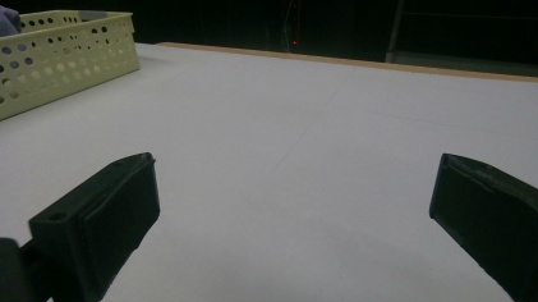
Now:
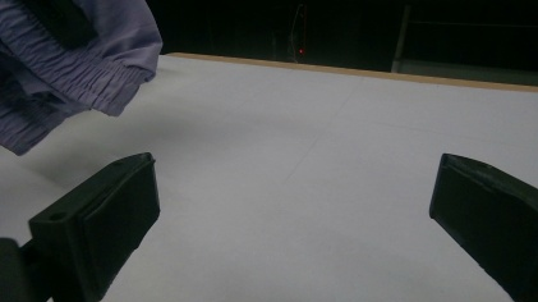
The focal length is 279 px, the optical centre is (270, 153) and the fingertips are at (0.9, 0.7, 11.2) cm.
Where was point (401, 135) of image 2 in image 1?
[395, 124]
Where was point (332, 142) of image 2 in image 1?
[323, 132]
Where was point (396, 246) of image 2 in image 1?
[390, 237]
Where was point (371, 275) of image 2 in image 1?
[362, 266]
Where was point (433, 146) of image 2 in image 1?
[428, 136]
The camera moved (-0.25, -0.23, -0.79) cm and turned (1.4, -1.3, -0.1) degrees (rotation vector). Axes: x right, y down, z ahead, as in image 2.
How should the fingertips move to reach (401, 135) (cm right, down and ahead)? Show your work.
Match in image 1: (395, 124)
Lens distortion: small
Without the rotation = (395, 124) rotated by (-1.4, 1.3, 0.1) degrees = (402, 131)
Parallax in y = 131 − 135 = -4 px, too small to triangulate
Depth ≈ 28.1 cm
Right of the camera ≈ 13.4 cm
Down from the camera ≈ -1.9 cm
From the fingertips = (right, down, depth) − fingertips = (13.4, -1.9, 28.1) − (0.9, 0.7, 11.2) = (12.5, -2.6, 16.9) cm
If I closed now, would that point be between the fingertips? no
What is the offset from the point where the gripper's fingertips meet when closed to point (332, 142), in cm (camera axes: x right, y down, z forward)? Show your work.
Match in image 1: (323, 132)
Lens distortion: small
Without the rotation = (323, 132) rotated by (-1.4, 1.3, 0.1) degrees = (330, 139)
Parallax in y = 139 − 142 = -3 px, too small to triangulate
Depth ≈ 27.3 cm
Right of the camera = (x − centre x) × depth / focal length = (332 − 270) × 27.3 / 279 = 6.1 cm
Down from the camera = (y − centre y) × depth / focal length = (142 − 153) × 27.3 / 279 = -1.1 cm
From the fingertips = (right, down, depth) − fingertips = (6.1, -1.1, 27.3) − (0.9, 0.7, 11.2) = (5.2, -1.8, 16.1) cm
If I closed now, would that point be between the fingertips? no
